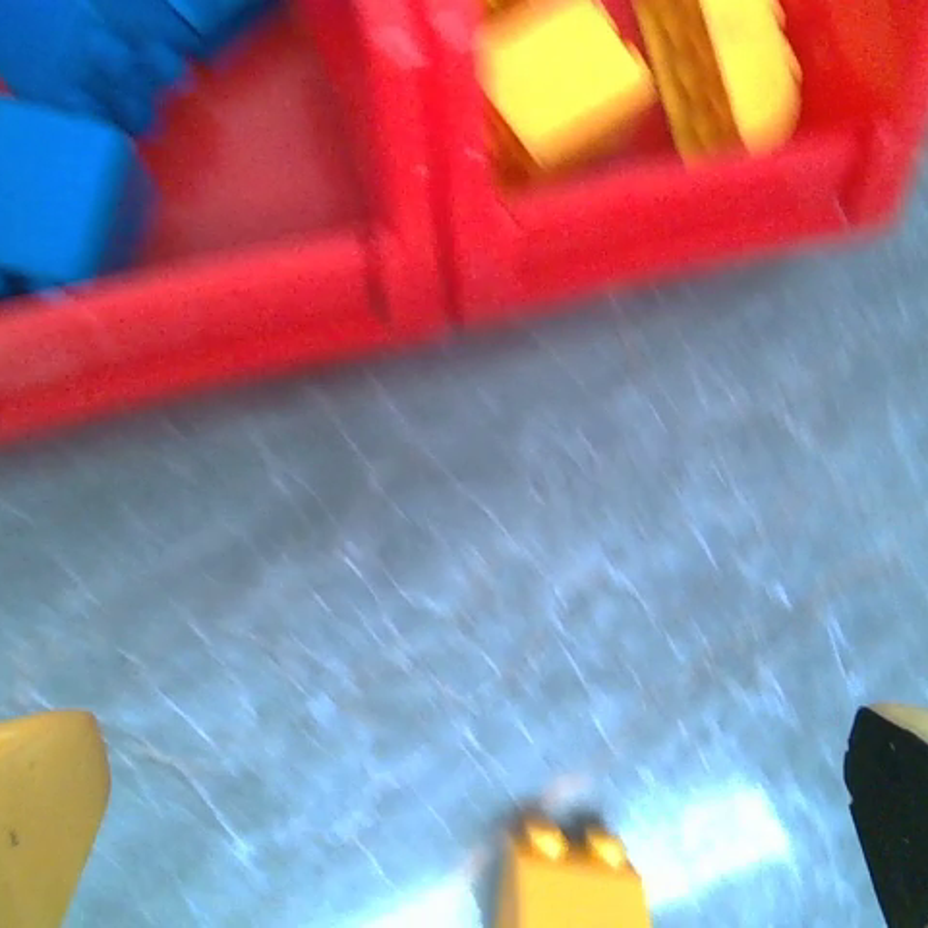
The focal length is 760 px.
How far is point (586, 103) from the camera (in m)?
0.186
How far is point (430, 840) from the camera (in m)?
0.195
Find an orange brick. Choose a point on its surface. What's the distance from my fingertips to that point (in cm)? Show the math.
Where the fingertips would meet: pixel (467, 747), depth ≈ 9.4 cm
Orange brick: pixel (569, 880), depth ≈ 18.1 cm
Forward = object depth - fingertip depth = 18.1 - 9.4 = 8.7 cm
Right of the fingertips ≈ 2.5 cm
Down from the fingertips ≈ 6.5 cm
Straight-line distance = √(forward² + right² + down²) = √(8.7² + 2.5² + 6.5²) = 11.1 cm
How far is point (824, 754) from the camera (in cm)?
21.0
